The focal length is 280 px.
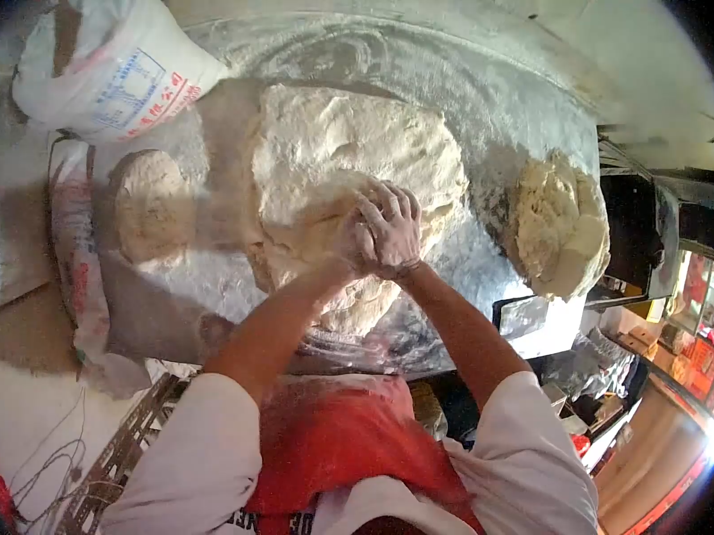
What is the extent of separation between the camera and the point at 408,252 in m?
0.417

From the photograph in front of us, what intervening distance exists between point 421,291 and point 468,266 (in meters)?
0.216

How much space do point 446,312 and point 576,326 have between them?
660mm

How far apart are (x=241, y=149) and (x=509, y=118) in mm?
578

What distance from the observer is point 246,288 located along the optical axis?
49.5cm

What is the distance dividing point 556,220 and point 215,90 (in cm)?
75.8

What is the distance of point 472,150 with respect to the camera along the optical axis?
1.631ft

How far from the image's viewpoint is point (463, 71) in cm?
45.3

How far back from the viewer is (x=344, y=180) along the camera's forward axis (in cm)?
41.9

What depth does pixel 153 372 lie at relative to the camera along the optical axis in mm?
787

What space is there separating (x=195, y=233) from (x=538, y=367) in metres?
1.975

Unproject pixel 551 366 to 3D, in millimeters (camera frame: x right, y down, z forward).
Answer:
(1335, 656, 1425)

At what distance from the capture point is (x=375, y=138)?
396mm

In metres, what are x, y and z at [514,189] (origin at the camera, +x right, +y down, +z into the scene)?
(0.357, -0.174, 0.527)

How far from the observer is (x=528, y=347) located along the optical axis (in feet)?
2.051

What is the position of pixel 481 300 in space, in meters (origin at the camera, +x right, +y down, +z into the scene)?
(0.283, 0.073, 0.573)

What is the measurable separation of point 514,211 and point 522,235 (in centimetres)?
6.1

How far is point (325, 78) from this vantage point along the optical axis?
42.8 centimetres
